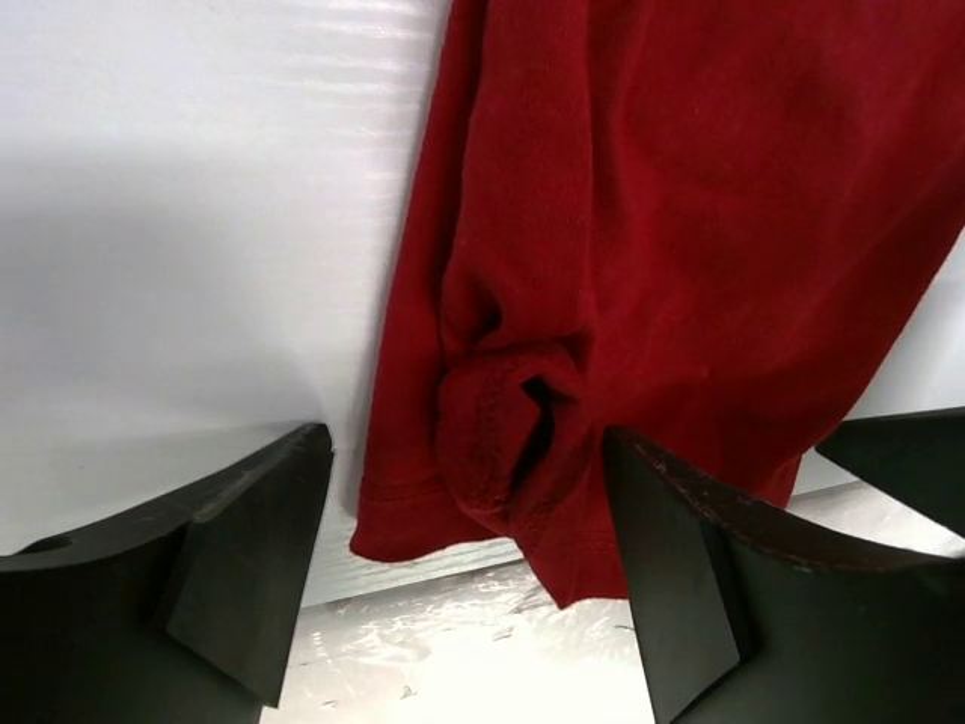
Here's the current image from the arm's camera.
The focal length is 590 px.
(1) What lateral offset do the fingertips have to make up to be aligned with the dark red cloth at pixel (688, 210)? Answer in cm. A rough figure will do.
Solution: Right 6 centimeters
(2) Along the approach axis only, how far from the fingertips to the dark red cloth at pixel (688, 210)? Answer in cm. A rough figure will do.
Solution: ~4 centimeters
